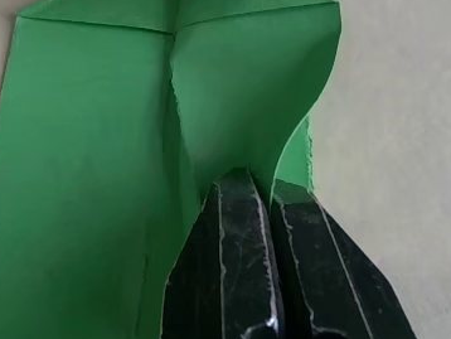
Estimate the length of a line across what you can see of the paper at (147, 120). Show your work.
Actual size ≈ 7.4 cm
Opposite edges: (5, 75), (310, 172)
Size in the image = √((310 - 5)² + (172 - 75)²) = 320 px
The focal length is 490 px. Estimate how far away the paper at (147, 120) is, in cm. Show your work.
Depth = focal length × actual size / size in the image = 490 × 7.4 / 320 = 11.3 cm
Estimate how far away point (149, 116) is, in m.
0.12
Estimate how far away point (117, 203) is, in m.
0.11
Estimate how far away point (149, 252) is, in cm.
10.2
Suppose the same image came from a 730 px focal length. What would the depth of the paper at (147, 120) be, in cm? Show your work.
Depth = focal length × actual size / size in the image = 730 × 7.4 / 320 = 16.9 cm
